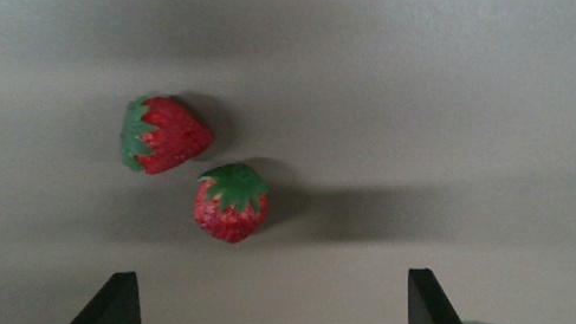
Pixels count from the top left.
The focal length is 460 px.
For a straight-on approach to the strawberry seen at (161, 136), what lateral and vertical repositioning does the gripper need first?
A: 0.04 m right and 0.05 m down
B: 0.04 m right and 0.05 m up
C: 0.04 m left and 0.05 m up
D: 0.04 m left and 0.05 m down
C

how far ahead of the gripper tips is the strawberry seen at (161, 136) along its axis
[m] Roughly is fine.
0.02 m

